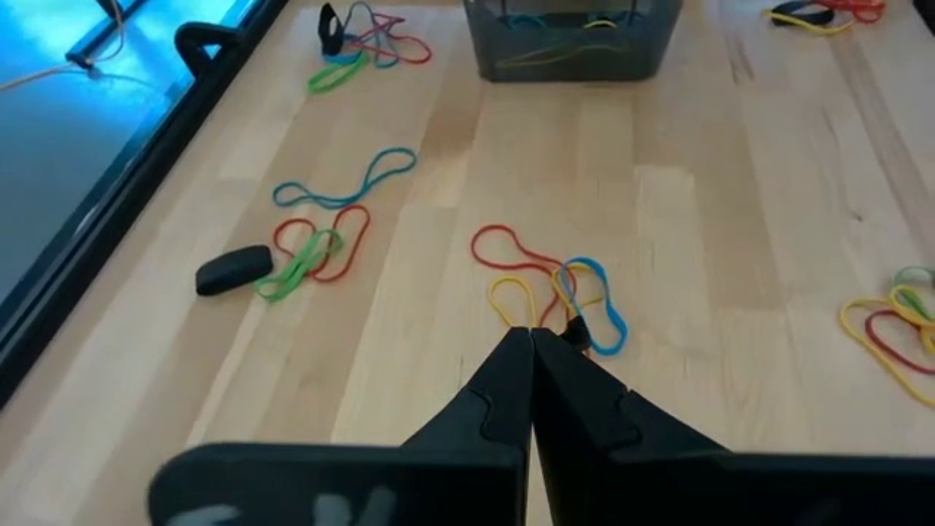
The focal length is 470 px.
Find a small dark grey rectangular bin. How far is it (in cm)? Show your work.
Pixel: (574, 35)
Opposite edges: (472, 41), (668, 41)
Size in the image = 668 − 472 = 196 px
Real size ≈ 17.8 cm
Distance from the camera = focal length × real size / size in the image = 470 × 17.8 / 196 = 42.7 cm
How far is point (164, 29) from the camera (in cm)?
244.1
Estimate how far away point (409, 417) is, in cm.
29.4
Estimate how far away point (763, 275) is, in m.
0.325
